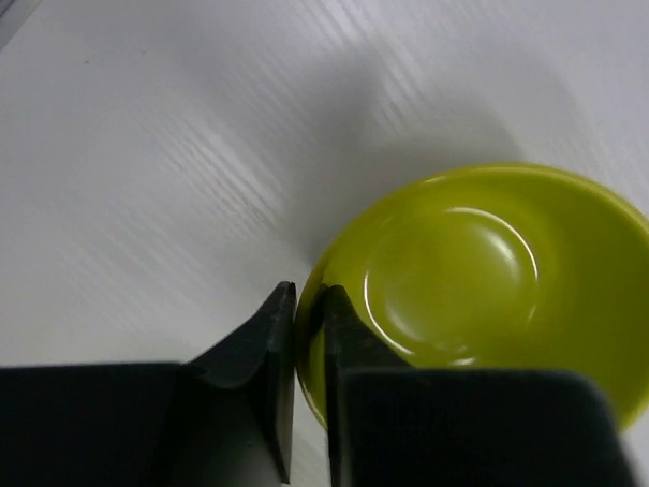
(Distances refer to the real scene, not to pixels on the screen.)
Input: Tell me how far it is between point column 397, row 294 and point column 72, row 55. Tell me briefly.
Output: About 5.7 inches, straight-line.
Input: Give the depth of point column 325, row 152 relative to the camera. Answer in a sentence.
Output: The depth is 6.1 inches.
Input: Point column 602, row 85 — depth? Answer in a sentence.
Output: Point column 602, row 85 sits about 5.6 inches away.
Input: Can you tell how far point column 568, row 204 is from the camera? Answer in a sentence.
Output: I'd estimate 5.3 inches.
